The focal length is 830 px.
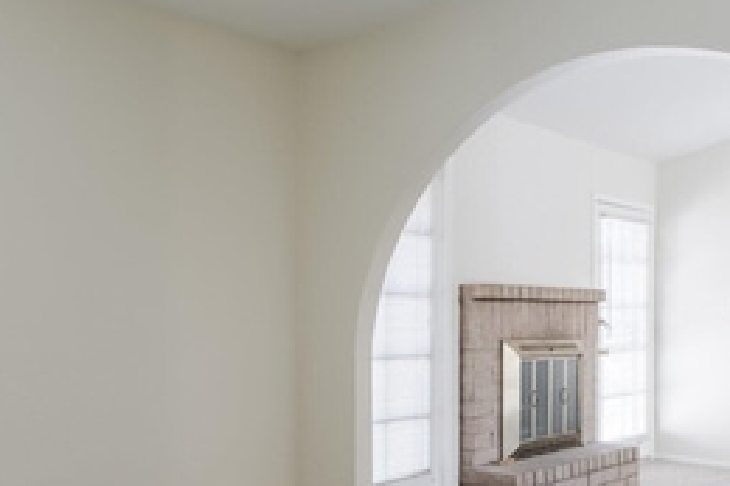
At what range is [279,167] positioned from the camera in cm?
395

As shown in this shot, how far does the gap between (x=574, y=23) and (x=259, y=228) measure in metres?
1.64

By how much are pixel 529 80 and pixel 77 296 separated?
189 centimetres

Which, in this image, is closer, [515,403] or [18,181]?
[18,181]

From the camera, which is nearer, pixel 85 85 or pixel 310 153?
pixel 85 85

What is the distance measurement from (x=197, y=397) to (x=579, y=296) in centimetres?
318

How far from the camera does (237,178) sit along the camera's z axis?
3754mm

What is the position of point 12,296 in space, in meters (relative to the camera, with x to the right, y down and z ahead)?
(-1.25, 0.20, 2.97)

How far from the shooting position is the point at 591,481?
500cm

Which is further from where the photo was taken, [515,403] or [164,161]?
[515,403]

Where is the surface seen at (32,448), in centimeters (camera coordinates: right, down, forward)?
(-121, 75, 297)

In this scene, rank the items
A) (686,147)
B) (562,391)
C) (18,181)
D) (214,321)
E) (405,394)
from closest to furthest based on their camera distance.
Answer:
(18,181) → (214,321) → (405,394) → (562,391) → (686,147)

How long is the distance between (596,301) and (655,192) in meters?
1.58

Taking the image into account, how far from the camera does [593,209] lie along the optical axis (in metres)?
6.26

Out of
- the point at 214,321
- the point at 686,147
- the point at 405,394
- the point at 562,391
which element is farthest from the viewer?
the point at 686,147

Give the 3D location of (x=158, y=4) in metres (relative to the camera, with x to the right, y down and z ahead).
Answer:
(-0.83, -0.95, 3.46)

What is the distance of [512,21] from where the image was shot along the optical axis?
321cm

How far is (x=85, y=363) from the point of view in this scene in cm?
315

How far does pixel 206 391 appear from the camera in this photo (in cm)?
355

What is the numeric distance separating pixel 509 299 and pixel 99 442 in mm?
2873

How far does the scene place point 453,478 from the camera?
4.77 meters

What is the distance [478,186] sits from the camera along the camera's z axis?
523 cm

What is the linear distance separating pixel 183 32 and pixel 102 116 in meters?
0.57
